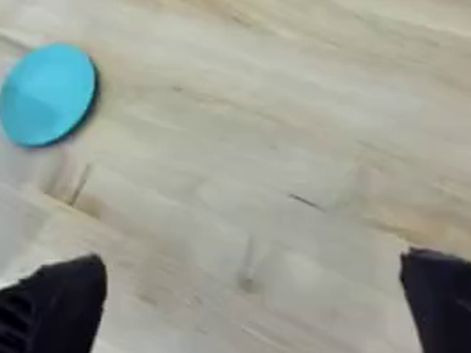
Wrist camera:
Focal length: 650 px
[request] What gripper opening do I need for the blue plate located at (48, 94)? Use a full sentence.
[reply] To fit around the blue plate located at (48, 94), the fingers should spread 4.6 in.
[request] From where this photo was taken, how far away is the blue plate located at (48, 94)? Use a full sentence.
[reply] The blue plate located at (48, 94) appears at a camera distance of 26.1 in.
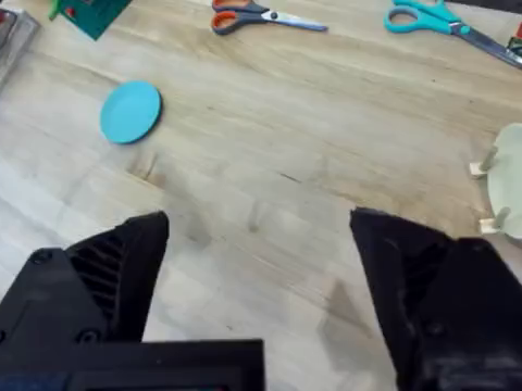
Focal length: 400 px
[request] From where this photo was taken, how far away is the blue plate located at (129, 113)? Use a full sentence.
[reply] The blue plate located at (129, 113) appears at a camera distance of 26.0 in.
